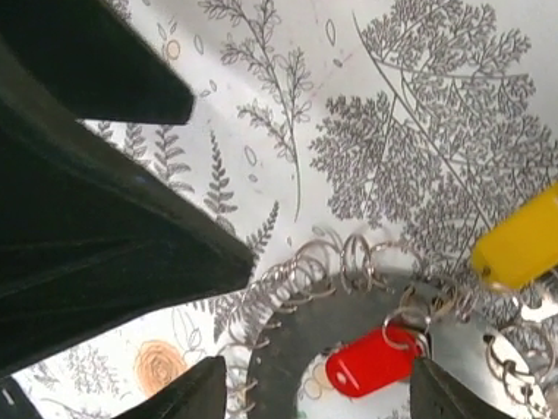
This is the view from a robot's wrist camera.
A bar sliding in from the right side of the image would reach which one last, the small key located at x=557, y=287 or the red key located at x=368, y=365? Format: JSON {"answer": "the red key"}
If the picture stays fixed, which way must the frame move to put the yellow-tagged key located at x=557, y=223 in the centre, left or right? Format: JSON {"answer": "right"}
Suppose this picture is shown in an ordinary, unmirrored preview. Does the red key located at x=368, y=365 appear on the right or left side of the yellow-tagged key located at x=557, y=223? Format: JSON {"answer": "left"}
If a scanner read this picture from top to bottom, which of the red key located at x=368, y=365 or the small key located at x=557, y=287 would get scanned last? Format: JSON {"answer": "the red key"}
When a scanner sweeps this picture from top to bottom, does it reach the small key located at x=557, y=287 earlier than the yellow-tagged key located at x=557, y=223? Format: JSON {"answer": "no"}
